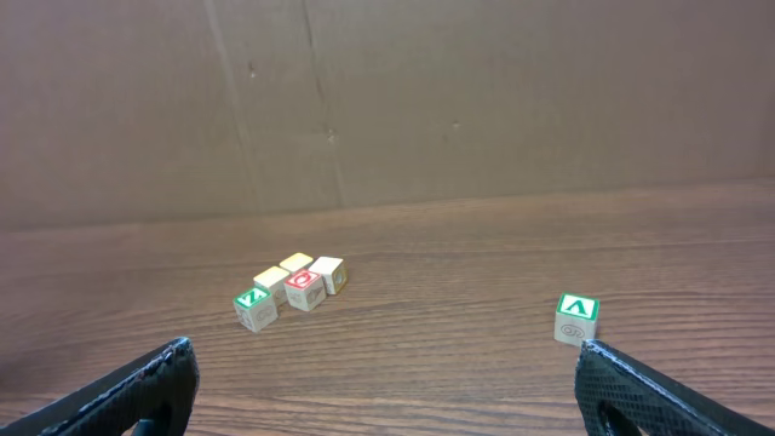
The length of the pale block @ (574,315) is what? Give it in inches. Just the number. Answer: 1.6
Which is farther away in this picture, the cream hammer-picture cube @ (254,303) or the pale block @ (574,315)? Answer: cream hammer-picture cube
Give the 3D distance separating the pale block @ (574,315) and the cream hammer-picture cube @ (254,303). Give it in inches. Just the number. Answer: 11.5
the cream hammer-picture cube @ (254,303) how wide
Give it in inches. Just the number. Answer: 1.5
